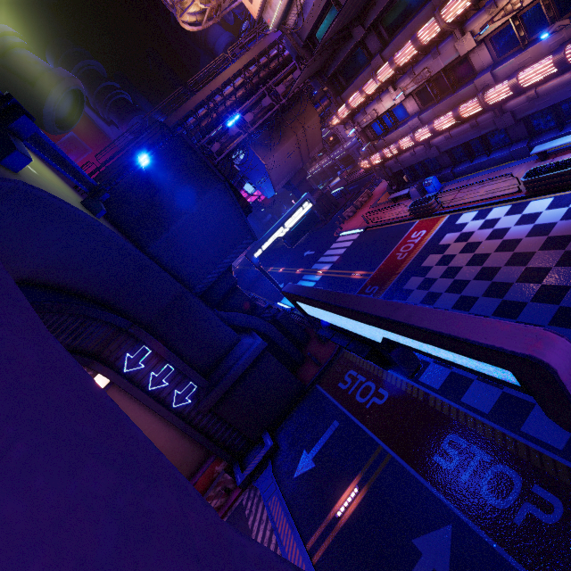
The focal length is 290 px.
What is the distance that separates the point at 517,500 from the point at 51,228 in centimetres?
1317

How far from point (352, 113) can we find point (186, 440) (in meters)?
26.3

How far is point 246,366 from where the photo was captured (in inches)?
562

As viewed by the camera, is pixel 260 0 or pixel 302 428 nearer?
pixel 302 428

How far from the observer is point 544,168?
45.4ft

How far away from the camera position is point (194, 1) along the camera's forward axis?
78.7 ft

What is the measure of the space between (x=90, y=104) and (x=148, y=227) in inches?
2450

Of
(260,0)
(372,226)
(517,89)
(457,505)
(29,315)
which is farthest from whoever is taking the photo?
(372,226)

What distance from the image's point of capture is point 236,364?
14.2 m

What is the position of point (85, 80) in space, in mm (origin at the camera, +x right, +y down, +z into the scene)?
(-36372, -37182, 51844)

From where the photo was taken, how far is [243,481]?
1353 centimetres

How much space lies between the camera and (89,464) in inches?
40.1

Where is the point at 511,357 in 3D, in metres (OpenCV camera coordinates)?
(1.64, 0.52, 2.06)

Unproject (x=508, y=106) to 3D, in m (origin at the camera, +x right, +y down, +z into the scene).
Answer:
(12.40, -9.93, 15.84)

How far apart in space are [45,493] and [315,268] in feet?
94.3

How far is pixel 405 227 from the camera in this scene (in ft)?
72.0

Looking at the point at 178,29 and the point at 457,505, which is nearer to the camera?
the point at 457,505

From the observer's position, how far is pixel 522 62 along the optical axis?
46.4ft

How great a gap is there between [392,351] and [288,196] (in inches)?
2753

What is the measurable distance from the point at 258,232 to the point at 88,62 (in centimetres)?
4325

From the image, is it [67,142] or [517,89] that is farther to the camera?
[67,142]

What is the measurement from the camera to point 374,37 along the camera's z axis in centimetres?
1842

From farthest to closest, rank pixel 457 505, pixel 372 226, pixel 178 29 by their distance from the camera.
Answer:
1. pixel 178 29
2. pixel 372 226
3. pixel 457 505
